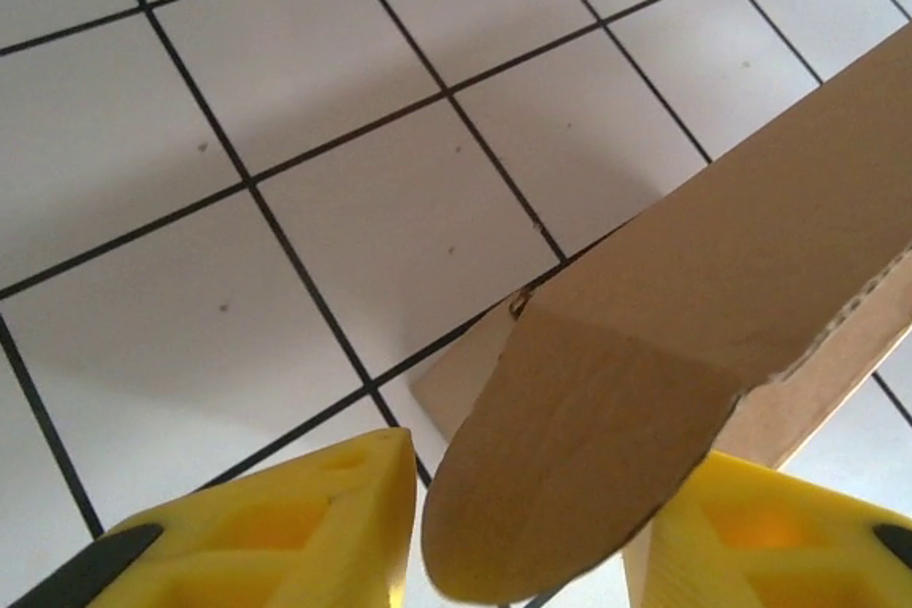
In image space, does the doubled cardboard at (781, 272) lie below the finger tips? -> no
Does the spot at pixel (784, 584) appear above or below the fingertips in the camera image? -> below
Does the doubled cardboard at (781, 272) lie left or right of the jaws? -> right
